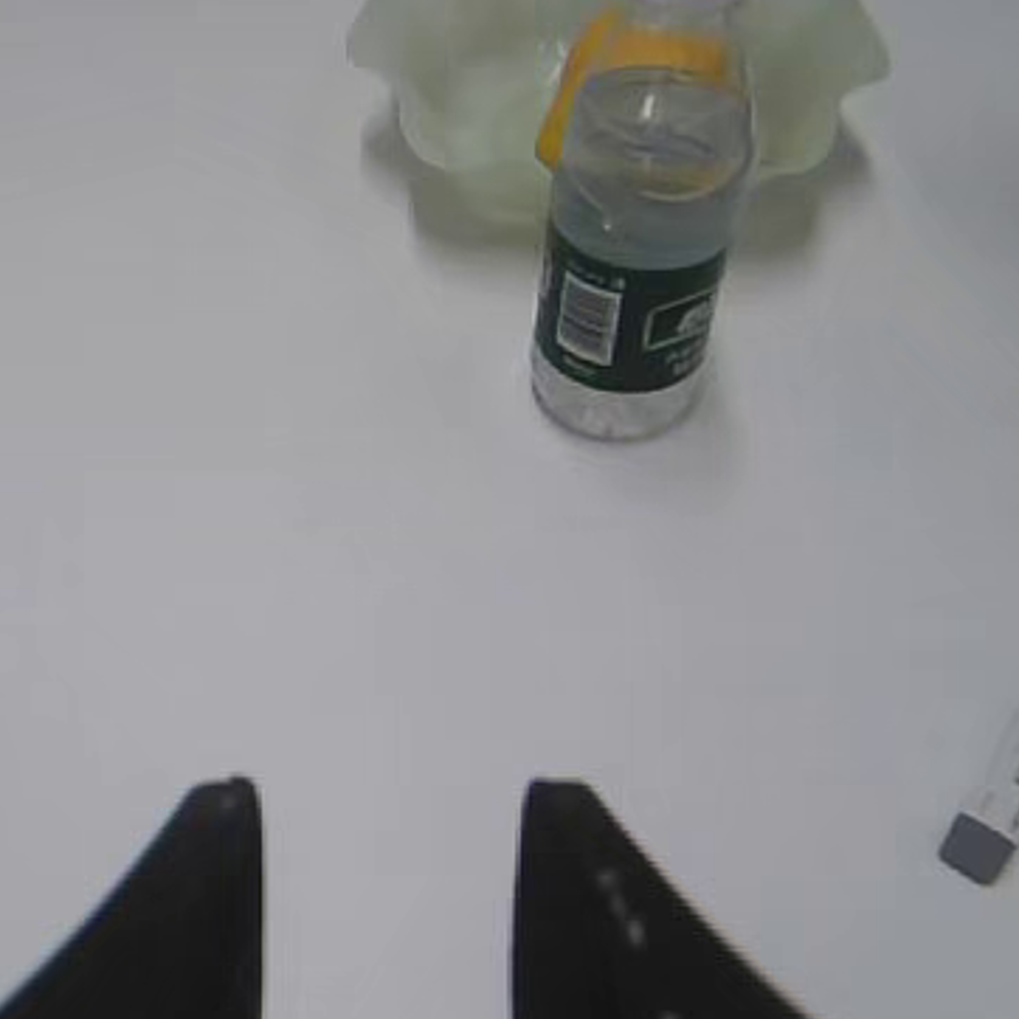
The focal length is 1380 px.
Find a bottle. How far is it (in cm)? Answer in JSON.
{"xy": [657, 150], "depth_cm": 39.8}
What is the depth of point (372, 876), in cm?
37.2
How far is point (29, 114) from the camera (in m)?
0.614
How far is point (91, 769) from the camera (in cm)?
39.5
